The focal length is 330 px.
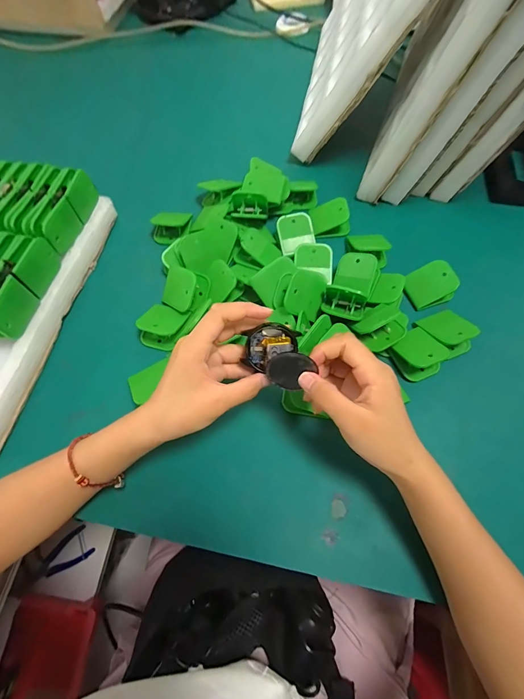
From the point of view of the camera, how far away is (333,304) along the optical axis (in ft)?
1.233

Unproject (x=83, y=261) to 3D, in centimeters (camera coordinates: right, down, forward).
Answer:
(-22.5, -11.1, 41.1)

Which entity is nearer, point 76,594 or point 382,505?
point 382,505

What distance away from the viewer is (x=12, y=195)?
0.384 meters

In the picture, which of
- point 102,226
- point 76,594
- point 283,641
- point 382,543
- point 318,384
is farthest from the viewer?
point 76,594

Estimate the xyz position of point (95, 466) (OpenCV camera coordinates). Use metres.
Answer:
(-0.135, 0.095, 0.264)

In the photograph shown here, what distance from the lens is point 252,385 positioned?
0.271 m

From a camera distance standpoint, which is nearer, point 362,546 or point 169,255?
point 362,546

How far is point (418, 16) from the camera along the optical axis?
1.130ft

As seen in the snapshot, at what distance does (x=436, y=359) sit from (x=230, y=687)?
0.365 metres

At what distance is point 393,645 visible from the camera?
0.406 meters

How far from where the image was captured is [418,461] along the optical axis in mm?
243

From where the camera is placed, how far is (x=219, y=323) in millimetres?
255

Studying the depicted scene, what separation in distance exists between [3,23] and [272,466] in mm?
1050

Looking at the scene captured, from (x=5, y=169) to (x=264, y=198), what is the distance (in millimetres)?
326

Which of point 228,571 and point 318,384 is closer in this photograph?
point 318,384

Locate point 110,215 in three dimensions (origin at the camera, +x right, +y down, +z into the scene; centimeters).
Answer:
(-21.0, -18.6, 45.1)

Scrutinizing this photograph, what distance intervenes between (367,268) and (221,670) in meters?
0.430

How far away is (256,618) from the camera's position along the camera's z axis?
357mm

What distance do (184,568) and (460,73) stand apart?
2.022 ft

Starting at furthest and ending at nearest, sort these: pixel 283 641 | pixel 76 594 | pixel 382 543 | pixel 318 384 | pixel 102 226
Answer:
pixel 76 594, pixel 102 226, pixel 283 641, pixel 382 543, pixel 318 384

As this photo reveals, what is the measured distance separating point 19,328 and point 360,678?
1.803 ft

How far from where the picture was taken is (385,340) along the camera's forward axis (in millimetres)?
350
